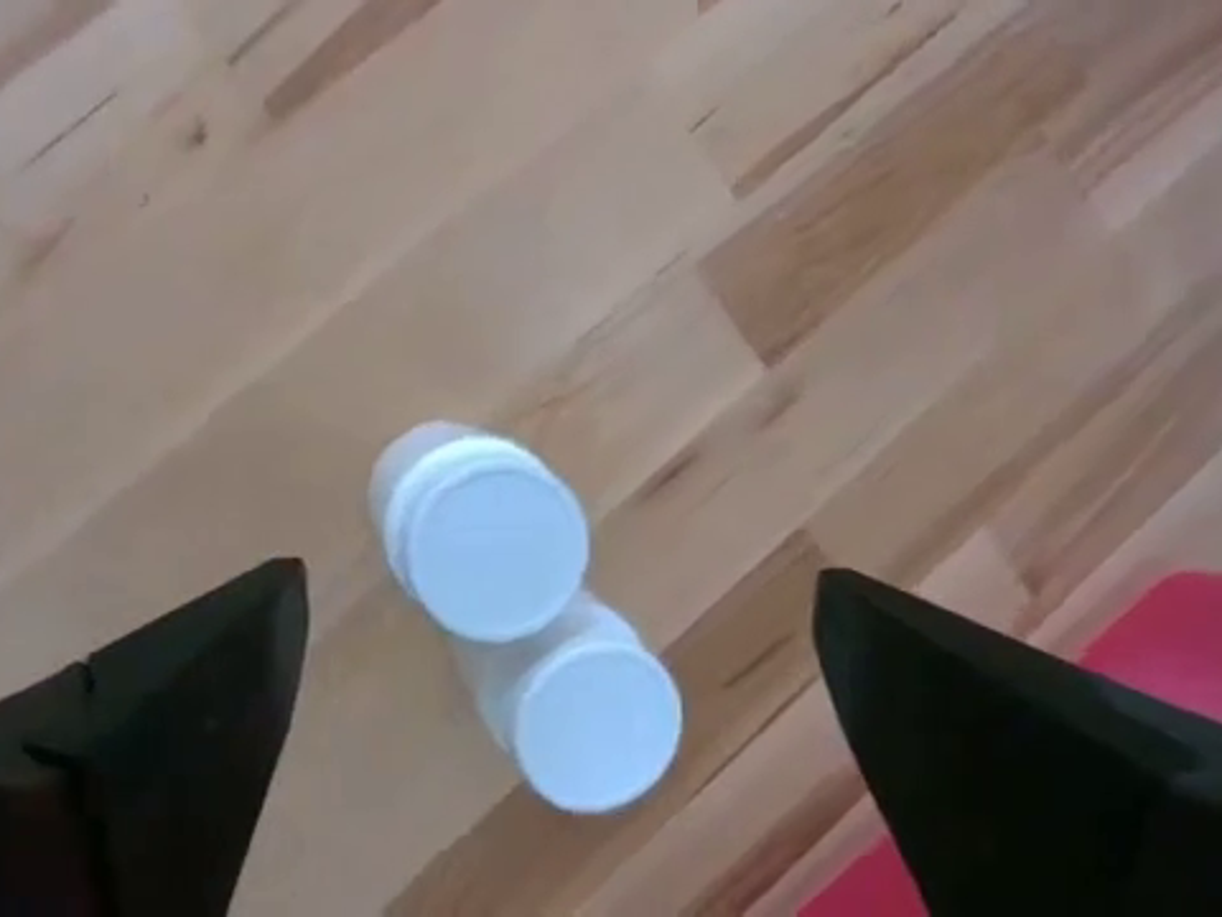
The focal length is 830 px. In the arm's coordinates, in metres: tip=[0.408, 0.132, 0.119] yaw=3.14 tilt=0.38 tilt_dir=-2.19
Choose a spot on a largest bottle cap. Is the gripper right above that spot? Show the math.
Largest bottle cap: pixel (479, 518)
Where the gripper would land: (497, 558)
Gap right in the image ~ -0.004 m
Gap up in the image ~ 0.007 m
Image right, in the arm's axes = (cos(yaw), sin(yaw)) = (cos(3.14), sin(3.14)) = (-1.000, 0.002)
Image up, in the arm's axes = (-sin(yaw), cos(yaw)) = (-0.002, -1.000)
Move = gap right * image right + gap up * image up = -0.004 * (-1.000, 0.002) + 0.007 * (-0.002, -1.000) = (0.004, -0.007) m
Goal = tip + move = (0.408, 0.132) + (0.004, -0.007) = (0.412, 0.125) m
Distance to move = sqrt(0.004**2 + (-0.007)**2) = 0.008 m
Lined up (within 0.02 m)? 0.008 < 0.02, so yes
